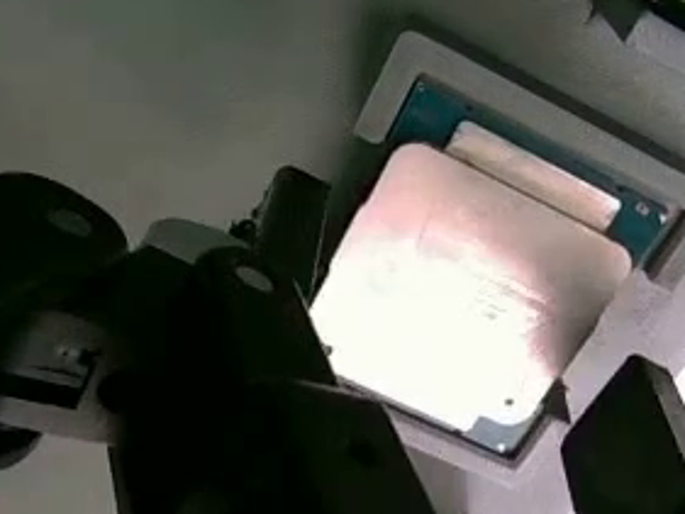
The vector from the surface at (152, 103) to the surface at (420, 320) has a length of fifty-six millimetres.
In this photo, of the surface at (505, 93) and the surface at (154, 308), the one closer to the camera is the surface at (154, 308).
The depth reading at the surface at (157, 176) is one hundred sixty-eight millimetres.
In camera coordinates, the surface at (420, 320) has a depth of one hundred fifty-eight millimetres.
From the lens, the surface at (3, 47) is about one hundred sixty-one millimetres away.
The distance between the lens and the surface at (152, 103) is one hundred sixty-three millimetres.
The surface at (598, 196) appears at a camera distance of one hundred fifty millimetres.
